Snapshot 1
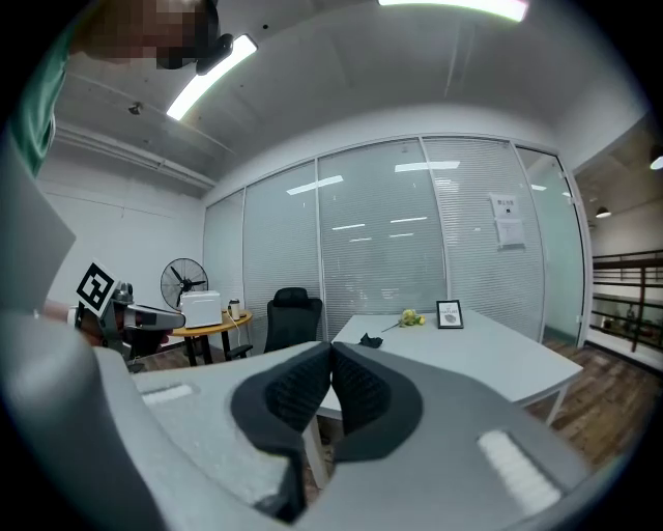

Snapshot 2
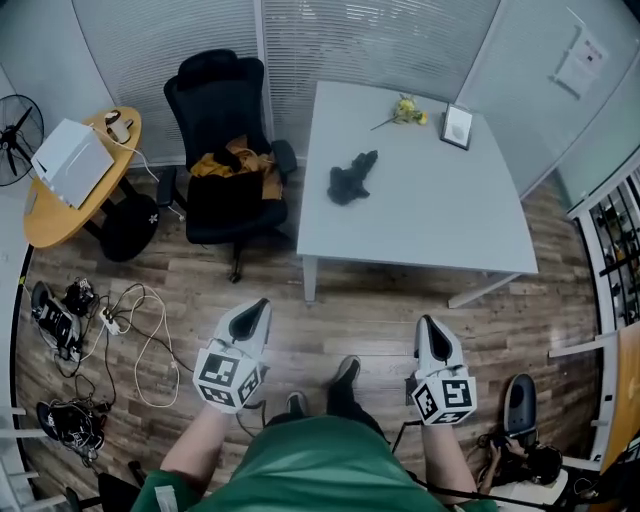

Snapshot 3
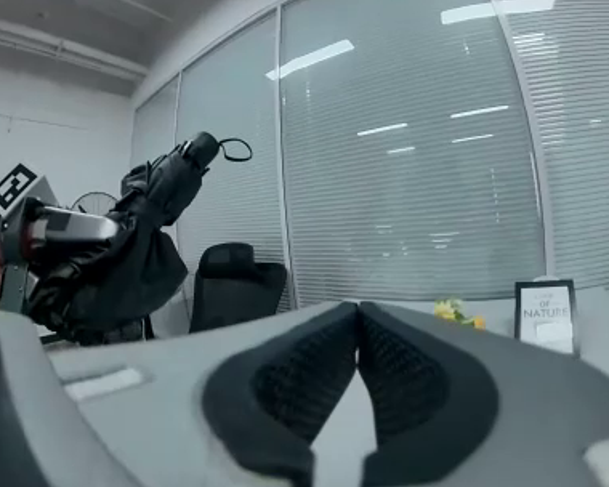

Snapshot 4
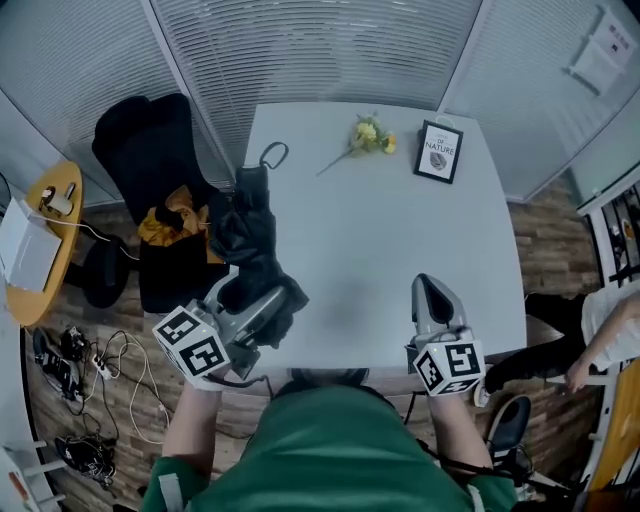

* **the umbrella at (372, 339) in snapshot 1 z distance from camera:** 2 feet.
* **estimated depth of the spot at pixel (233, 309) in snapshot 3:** 4 feet.
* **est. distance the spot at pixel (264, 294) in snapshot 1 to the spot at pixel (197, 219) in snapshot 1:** 7 feet.
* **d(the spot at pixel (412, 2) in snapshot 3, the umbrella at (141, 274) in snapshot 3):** 4 feet.
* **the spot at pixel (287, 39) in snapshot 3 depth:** 3 feet.
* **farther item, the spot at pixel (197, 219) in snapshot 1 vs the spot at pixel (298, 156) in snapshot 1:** The spot at pixel (197, 219) in snapshot 1.
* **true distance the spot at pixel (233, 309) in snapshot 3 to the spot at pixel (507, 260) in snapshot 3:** 4 feet.
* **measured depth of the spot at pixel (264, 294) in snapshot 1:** 6 feet.
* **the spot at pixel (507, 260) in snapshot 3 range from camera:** 2 feet.
